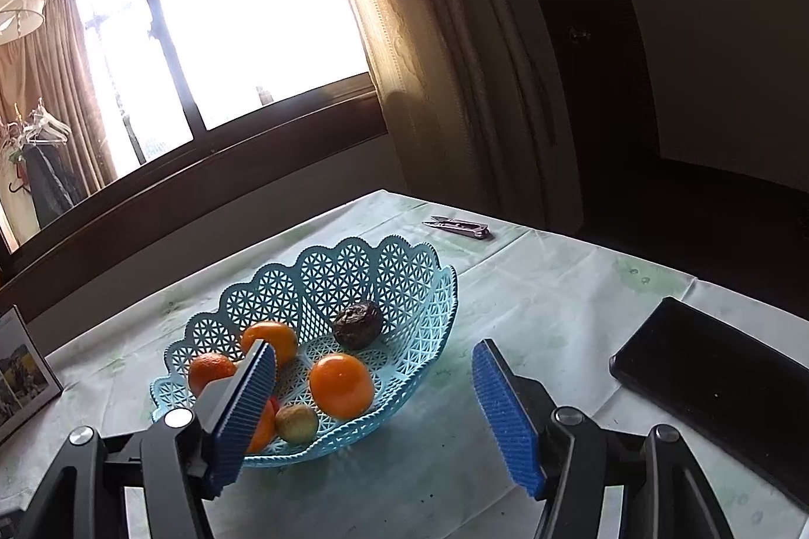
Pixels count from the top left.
Prompt: Estimate, in the real 3D scene, the distance from the dark round fruit at (356, 326) to the light blue lattice basket at (402, 276). Measure in cm.
Response: 5.3 centimetres

Prompt: Can I get the width of the dark round fruit, in cm?
Response: 3.8 centimetres

